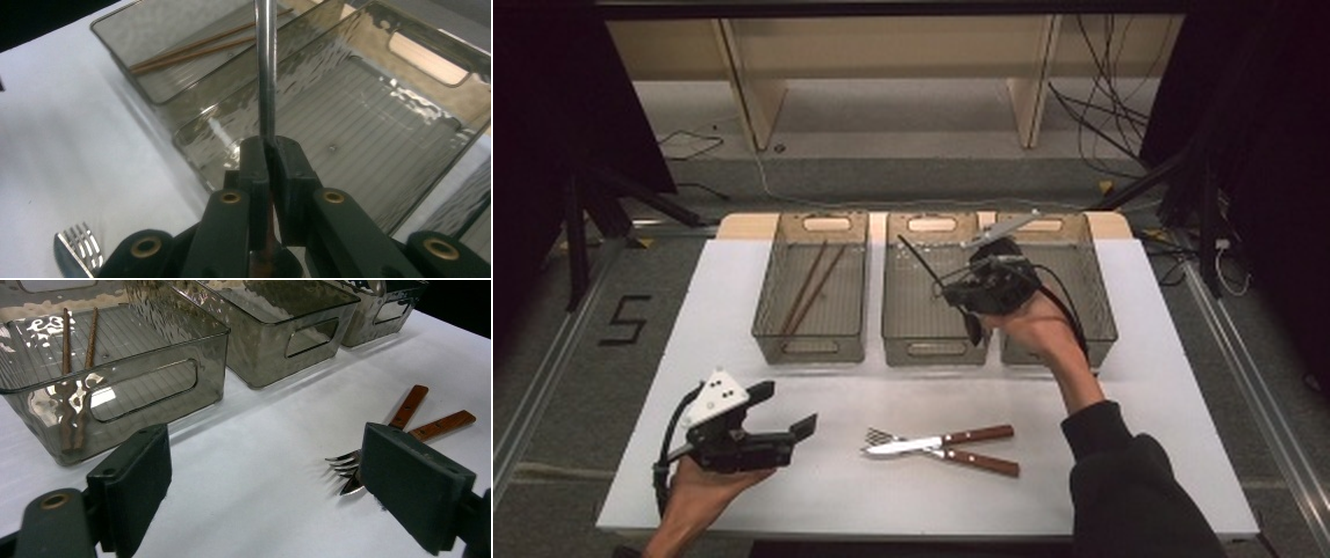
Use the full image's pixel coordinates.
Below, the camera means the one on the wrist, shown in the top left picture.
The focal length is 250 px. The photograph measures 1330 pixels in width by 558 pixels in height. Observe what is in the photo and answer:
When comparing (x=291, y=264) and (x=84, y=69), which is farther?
(x=84, y=69)

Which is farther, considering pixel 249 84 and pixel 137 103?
pixel 137 103

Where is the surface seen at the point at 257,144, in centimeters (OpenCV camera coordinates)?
(0.5, 0.2, 9.3)

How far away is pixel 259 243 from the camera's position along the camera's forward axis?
73 millimetres

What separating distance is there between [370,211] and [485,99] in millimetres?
156

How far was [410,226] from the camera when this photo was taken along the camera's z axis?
0.741 ft

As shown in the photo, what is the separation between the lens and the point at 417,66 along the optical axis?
0.906ft

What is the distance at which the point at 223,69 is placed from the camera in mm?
233

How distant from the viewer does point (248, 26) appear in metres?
0.365

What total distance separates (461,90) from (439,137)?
50 mm

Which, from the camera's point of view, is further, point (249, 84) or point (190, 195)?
point (190, 195)

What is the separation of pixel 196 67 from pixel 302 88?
0.465 feet

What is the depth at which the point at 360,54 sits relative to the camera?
1.058ft

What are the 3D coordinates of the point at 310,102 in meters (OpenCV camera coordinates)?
(0.076, -0.043, 0.297)

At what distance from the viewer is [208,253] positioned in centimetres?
5.0

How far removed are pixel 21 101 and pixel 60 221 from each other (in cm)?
18.7

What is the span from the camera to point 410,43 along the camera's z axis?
267 millimetres
